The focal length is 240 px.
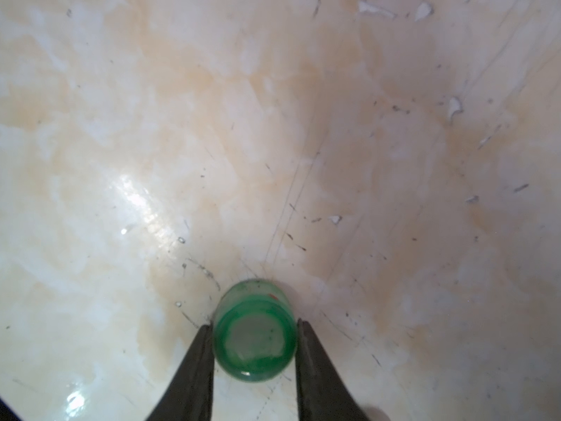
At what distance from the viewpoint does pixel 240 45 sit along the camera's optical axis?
0.271 ft

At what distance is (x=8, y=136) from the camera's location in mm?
72

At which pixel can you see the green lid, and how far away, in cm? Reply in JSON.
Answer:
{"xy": [255, 339], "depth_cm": 8.7}

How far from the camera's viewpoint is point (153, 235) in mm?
87

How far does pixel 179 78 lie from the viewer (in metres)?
0.080

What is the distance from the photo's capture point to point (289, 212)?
0.097 m

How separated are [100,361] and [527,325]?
0.193m

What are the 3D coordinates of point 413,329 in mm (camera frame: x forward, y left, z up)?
(117, -59, -50)

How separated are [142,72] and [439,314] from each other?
155 millimetres

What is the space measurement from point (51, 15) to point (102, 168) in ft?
0.164

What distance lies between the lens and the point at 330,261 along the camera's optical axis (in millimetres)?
104

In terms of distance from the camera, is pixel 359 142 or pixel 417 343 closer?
pixel 359 142

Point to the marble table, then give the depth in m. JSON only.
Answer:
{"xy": [105, 146], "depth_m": 0.079}

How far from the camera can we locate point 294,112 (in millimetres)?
90

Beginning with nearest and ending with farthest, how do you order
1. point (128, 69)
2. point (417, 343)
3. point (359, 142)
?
point (128, 69), point (359, 142), point (417, 343)

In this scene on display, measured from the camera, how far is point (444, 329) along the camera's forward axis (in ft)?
0.393

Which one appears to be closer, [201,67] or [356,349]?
[201,67]

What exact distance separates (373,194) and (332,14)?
0.065 meters

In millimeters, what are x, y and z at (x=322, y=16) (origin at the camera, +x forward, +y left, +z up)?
(87, -15, 66)
